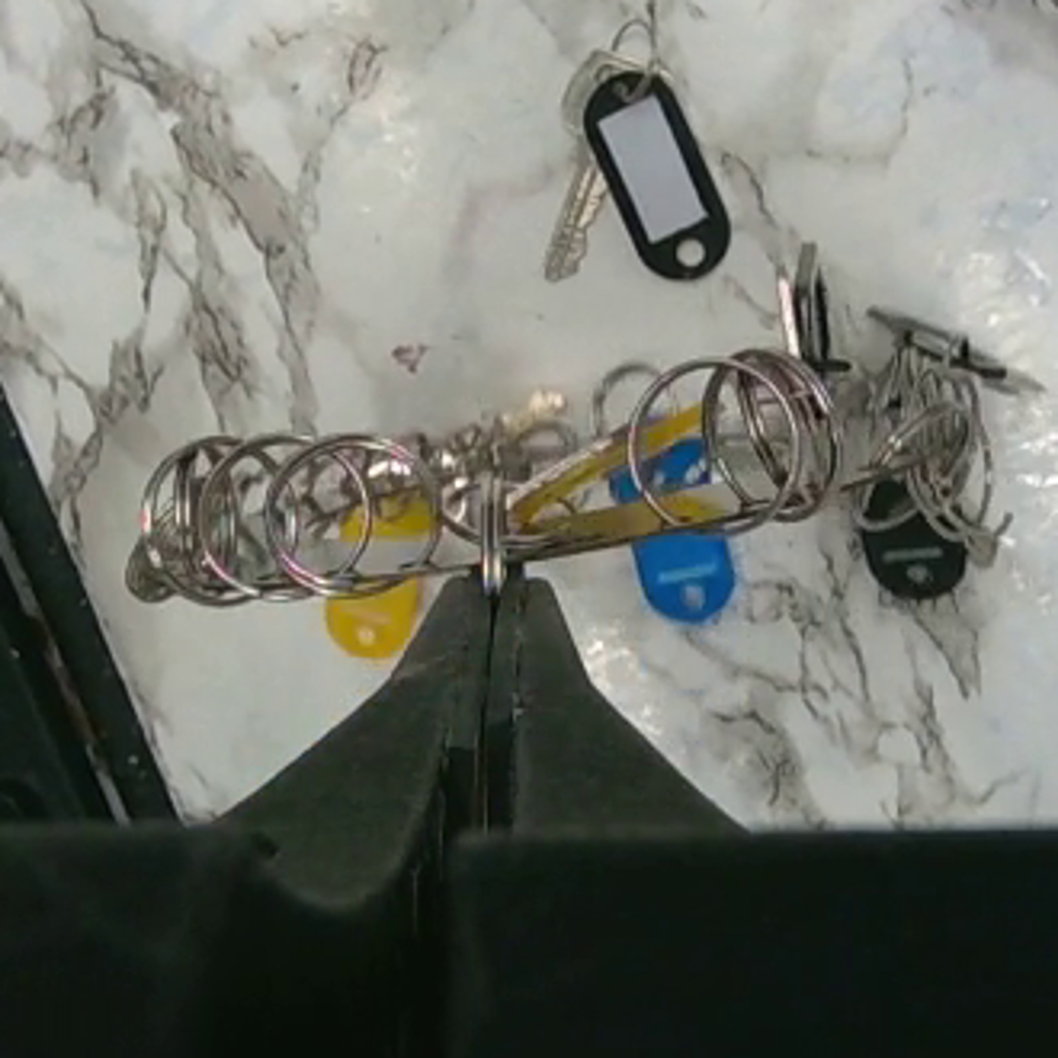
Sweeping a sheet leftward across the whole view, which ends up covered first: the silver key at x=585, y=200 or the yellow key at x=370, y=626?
The silver key.

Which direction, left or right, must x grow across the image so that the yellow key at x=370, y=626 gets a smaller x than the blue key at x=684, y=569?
Right.

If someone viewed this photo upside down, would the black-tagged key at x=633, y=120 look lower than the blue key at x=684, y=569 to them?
Yes.

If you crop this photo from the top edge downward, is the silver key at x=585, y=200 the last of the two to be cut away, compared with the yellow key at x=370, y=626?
No.

